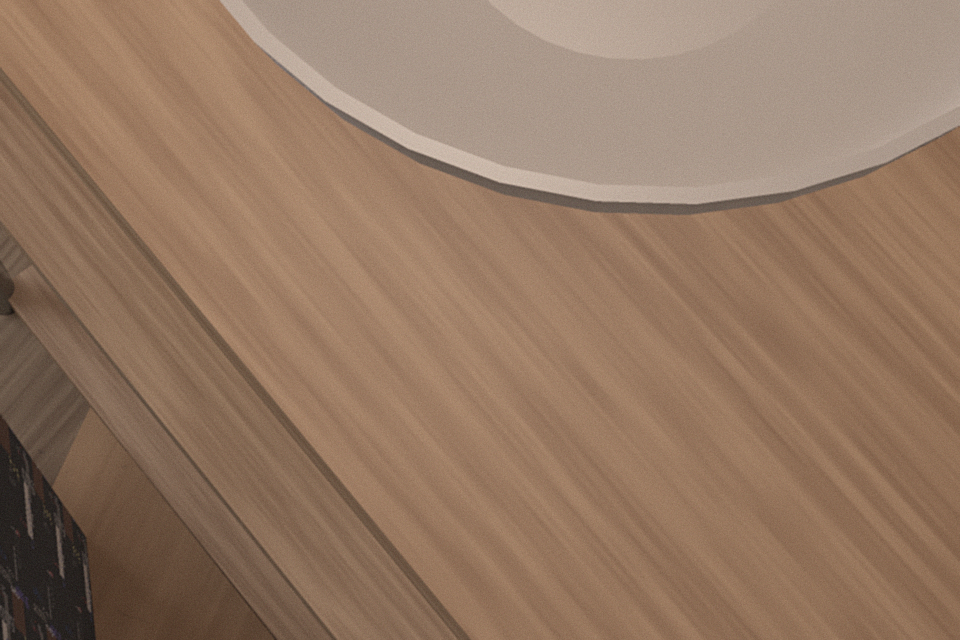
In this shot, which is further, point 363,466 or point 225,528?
point 225,528

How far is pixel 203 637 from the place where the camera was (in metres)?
0.94

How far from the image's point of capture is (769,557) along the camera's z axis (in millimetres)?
417

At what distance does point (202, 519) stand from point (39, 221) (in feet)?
0.85

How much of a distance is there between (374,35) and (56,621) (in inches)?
18.25

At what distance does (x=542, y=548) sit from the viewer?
418 millimetres

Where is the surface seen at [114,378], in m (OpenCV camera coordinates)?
(-0.157, 0.025, 0.963)

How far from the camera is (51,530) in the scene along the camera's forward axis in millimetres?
862

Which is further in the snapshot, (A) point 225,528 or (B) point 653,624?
(A) point 225,528

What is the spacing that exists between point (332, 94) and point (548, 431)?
0.09 m

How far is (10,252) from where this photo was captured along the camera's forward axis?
1.00 m

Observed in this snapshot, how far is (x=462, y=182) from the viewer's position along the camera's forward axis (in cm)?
44.2

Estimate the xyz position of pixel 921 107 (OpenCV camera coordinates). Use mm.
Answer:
(80, -39, 407)

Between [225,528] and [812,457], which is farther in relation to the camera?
[225,528]

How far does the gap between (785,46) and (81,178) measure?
145 mm

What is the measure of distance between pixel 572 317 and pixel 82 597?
0.53 m

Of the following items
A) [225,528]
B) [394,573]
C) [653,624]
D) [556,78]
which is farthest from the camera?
[225,528]

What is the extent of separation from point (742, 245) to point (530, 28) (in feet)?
0.20

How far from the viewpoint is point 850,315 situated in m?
0.43

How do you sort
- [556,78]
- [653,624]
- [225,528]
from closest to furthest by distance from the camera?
[653,624]
[556,78]
[225,528]

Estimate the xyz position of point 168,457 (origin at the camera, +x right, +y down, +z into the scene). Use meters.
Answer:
(-0.132, 0.058, 0.951)

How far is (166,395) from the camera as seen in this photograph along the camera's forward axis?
694 mm

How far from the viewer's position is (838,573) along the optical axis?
0.42 m
